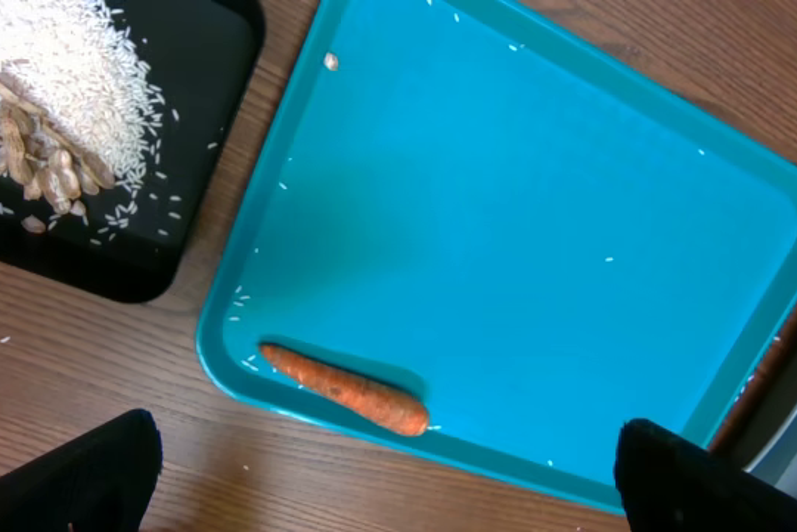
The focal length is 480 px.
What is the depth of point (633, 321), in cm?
37.0
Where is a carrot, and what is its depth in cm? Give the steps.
Location: (377, 401)
Endpoints: (262, 353), (427, 424)
Apparent size = sqrt((427 - 262)^2 + (424 - 353)^2) = 180 px
Actual size: about 12.4 cm
Depth = focal length * actual size / apparent size = 480 * 12.4 / 180 = 33.1 cm
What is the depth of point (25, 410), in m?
0.319
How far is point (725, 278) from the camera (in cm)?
37.3
